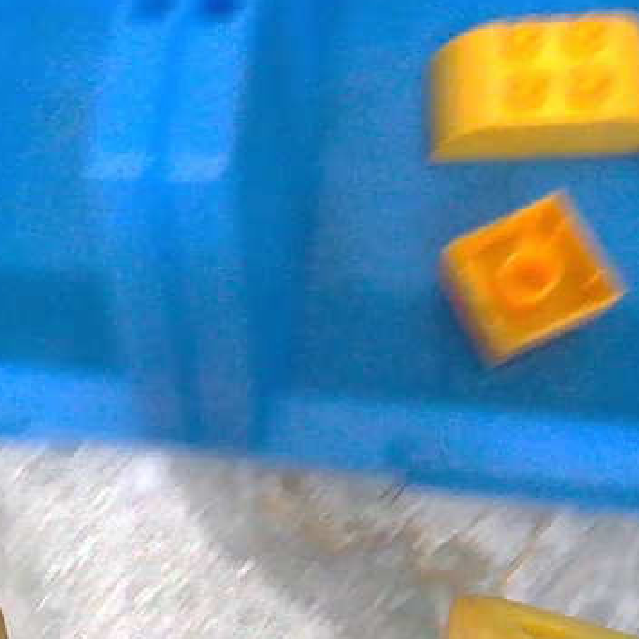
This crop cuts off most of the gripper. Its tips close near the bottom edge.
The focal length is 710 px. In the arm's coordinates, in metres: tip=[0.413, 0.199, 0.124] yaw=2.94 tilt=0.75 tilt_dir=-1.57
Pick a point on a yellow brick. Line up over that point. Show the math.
Yellow brick: pixel (562, 87)
Going straight down, the gripper lands at: (296, 606)
Offset right in the picture ≈ 0.081 m
Offset up in the picture ≈ 0.135 m
Picture right, in the arm's axes = (cos(yaw), sin(yaw)) = (cos(2.94), sin(2.94)) = (-0.980, 0.200)
Picture up, in the arm's axes = (-sin(yaw), cos(yaw)) = (-0.200, -0.980)
Move = offset right × picture right + offset up × picture up = 0.081 × (-0.980, 0.200) + 0.135 × (-0.200, -0.980) = (-0.106, -0.116) m
New position = tip + move = (0.413, 0.199) + (-0.106, -0.116) = (0.307, 0.083) m
Distance to move = √((-0.106)² + (-0.116)²) = 0.157 m
Lined up to begin with (within 0.02 m)? 0.157 ≥ 0.02, so no
